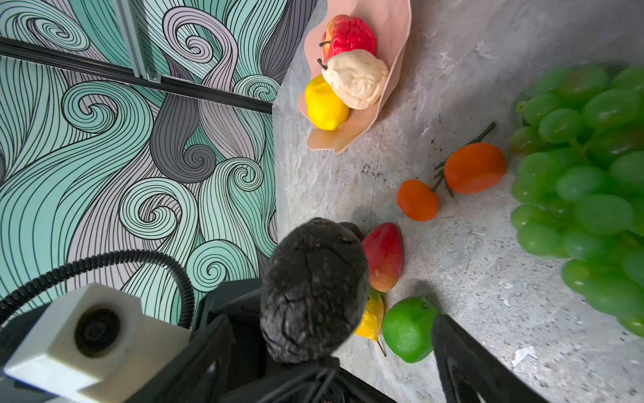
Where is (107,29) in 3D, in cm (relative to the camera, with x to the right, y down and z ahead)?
(-56.3, -39.6, 56.8)

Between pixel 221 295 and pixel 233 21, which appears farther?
pixel 233 21

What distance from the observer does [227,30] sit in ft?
1.966

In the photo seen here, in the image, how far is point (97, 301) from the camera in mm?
107

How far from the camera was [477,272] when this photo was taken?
202 mm

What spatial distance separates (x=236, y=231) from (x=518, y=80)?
0.736 metres

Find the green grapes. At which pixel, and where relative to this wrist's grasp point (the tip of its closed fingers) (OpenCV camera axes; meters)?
[584, 191], offset (0.125, -0.054, 0.017)

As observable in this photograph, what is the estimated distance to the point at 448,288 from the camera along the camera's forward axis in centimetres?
22.4

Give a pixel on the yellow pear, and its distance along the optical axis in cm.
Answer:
(371, 319), 27.0 cm

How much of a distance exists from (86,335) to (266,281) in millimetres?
82

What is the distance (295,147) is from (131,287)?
0.539m

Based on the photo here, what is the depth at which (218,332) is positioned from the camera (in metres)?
0.085

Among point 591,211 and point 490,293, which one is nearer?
point 591,211

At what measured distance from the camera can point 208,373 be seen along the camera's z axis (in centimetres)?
8.1

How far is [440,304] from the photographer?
0.761ft

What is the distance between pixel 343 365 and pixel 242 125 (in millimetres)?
758

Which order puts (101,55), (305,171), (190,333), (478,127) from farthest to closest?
(101,55), (305,171), (478,127), (190,333)

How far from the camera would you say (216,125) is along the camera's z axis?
77.5 centimetres

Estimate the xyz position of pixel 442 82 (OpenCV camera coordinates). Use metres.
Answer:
(0.117, -0.114, 0.238)
